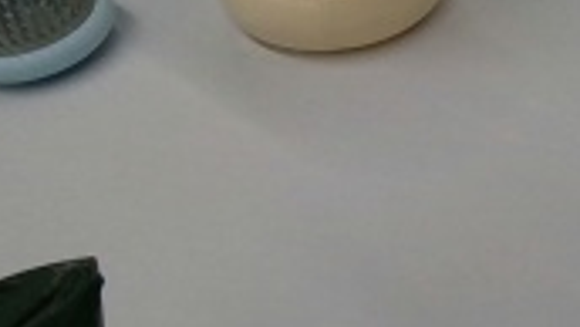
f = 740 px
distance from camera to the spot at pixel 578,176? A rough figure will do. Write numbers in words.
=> twenty-four centimetres
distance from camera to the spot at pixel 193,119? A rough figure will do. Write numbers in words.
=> thirty centimetres
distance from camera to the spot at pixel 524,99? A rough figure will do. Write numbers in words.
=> twenty-seven centimetres
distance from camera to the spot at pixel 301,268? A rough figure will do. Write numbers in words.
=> twenty-three centimetres
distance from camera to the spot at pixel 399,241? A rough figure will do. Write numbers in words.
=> twenty-three centimetres
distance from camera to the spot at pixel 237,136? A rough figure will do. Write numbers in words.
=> twenty-nine centimetres
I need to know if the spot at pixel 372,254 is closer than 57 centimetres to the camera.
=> yes
